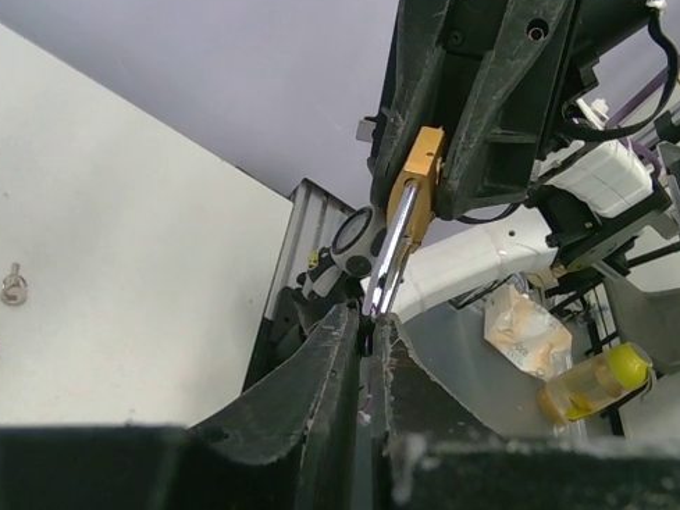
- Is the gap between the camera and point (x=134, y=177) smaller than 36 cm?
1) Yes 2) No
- 2) No
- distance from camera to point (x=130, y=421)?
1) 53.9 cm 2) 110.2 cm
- 1) 53.9 cm
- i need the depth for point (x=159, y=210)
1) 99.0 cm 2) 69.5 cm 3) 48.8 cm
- 2) 69.5 cm
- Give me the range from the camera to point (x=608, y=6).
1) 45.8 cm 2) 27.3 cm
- 2) 27.3 cm
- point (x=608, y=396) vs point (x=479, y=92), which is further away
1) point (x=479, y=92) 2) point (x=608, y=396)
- 2) point (x=608, y=396)
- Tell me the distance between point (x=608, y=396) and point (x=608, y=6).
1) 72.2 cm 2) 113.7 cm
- 1) 72.2 cm
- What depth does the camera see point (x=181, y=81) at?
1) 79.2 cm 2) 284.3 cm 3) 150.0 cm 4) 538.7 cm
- 1) 79.2 cm
